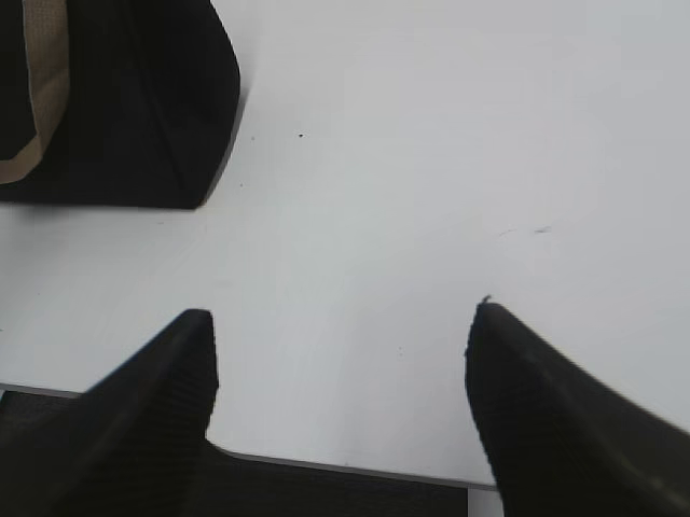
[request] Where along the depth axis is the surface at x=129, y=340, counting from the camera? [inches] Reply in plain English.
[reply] Roughly 14.4 inches from the viewpoint.
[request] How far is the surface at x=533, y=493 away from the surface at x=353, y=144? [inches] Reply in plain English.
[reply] Just about 15.5 inches.
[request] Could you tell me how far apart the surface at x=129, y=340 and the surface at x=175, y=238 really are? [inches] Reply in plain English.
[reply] They're about 3.4 inches apart.
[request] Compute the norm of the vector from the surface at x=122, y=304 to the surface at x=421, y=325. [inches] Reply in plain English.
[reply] It's about 8.4 inches.
